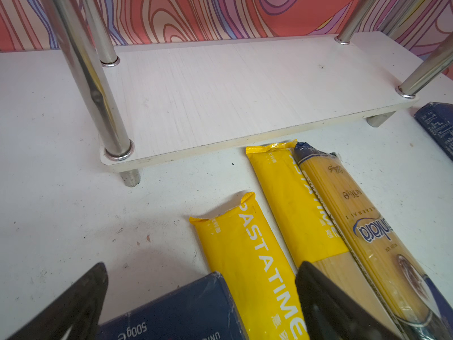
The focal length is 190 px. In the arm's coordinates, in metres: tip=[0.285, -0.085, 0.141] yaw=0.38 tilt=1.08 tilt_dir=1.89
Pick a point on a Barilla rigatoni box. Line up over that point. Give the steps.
Barilla rigatoni box: pixel (177, 312)
Where the gripper would land: (191, 287)
Error right in the image: about -0.010 m
Error up in the image: about -0.014 m
Image right, in the arm's axes = (cos(yaw), sin(yaw)) = (cos(0.38), sin(0.38)) = (0.929, 0.371)
Image up, in the arm's axes = (-sin(yaw), cos(yaw)) = (-0.371, 0.929)
Move = error right * image right + error up * image up = -0.010 * (0.929, 0.371) + (-0.014) * (-0.371, 0.929) = (-0.004, -0.017) m
Target = tip + move = (0.285, -0.085) + (-0.004, -0.017) = (0.281, -0.102) m
Distance to move = sqrt((-0.004)^2 + (-0.017)^2) = 0.017 m
Lined up before the move (within 0.02 m)? 0.017 < 0.02, so yes
